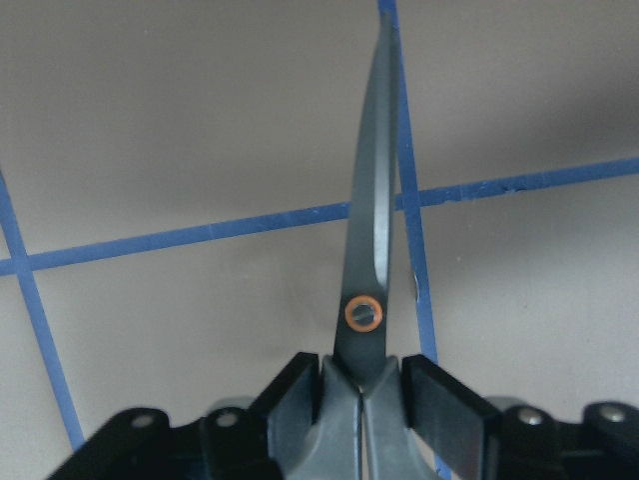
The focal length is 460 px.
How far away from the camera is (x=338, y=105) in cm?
26.4

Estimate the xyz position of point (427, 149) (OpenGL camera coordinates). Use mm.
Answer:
(61, 52, -270)

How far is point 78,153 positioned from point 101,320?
99mm

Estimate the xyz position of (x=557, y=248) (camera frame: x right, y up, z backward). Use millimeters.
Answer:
(143, -6, -282)

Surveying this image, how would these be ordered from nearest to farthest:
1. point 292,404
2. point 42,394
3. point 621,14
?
point 292,404
point 621,14
point 42,394

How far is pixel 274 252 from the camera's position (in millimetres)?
276

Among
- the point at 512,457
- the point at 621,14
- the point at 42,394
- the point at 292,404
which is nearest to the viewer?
the point at 512,457

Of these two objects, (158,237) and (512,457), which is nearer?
(512,457)

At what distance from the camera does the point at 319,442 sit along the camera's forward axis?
0.12 metres

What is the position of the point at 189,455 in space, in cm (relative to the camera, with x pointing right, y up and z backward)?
(-2.9, -4.6, -9.9)

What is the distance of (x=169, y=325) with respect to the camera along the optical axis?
0.919ft

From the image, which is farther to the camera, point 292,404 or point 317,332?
point 317,332

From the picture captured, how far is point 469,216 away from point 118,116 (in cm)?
21.2

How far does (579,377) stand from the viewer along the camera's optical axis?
295 mm

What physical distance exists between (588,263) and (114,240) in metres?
0.29

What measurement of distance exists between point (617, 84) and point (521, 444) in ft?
0.85

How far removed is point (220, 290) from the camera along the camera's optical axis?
27.8cm

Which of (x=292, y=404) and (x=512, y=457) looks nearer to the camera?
(x=512, y=457)

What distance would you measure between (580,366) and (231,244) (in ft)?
0.77

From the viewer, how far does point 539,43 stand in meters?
0.26

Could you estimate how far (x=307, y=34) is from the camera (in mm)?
258

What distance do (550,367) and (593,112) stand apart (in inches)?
6.23

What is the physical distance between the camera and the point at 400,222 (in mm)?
275
